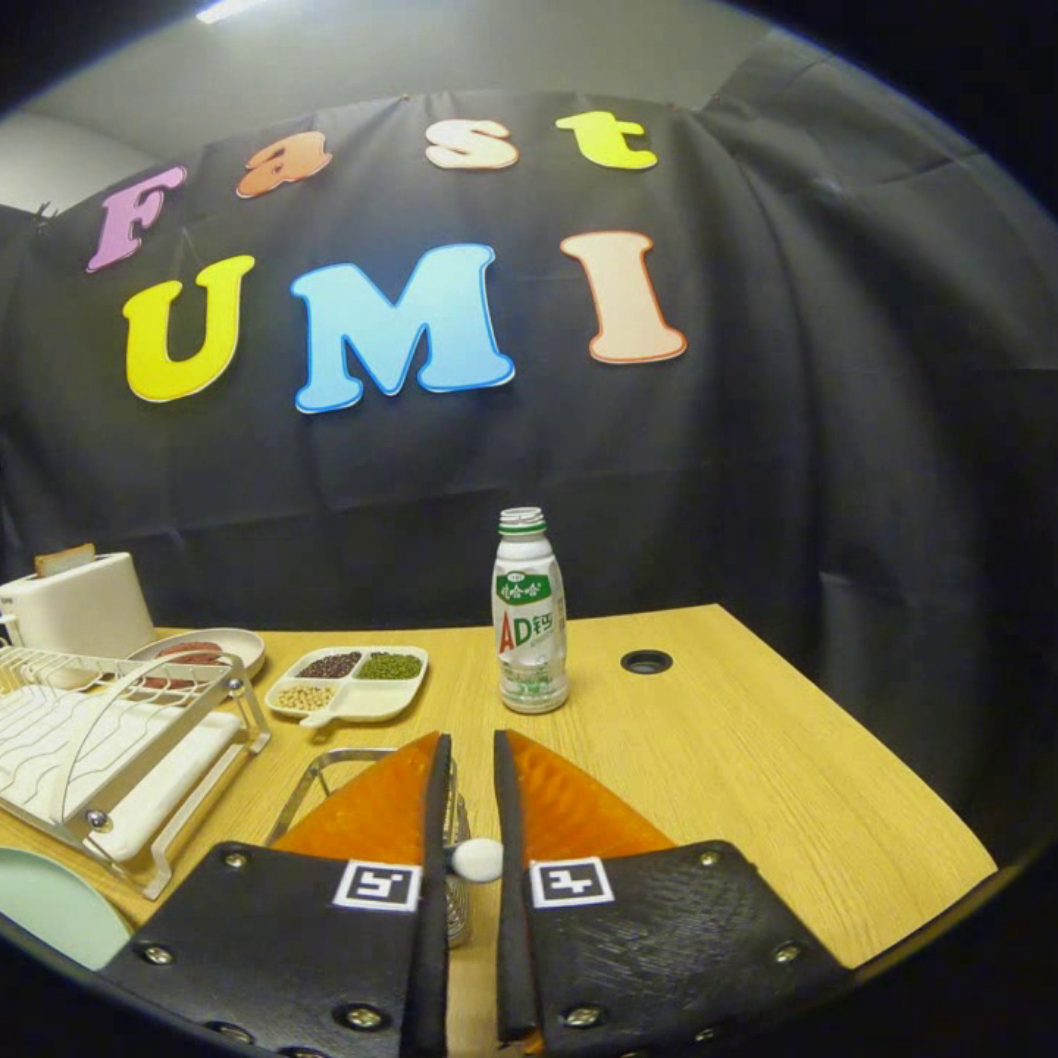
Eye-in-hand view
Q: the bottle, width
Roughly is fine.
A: 6 cm.
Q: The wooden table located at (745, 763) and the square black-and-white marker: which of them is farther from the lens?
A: The wooden table.
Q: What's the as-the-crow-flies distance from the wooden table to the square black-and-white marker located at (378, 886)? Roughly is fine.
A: 32 cm.
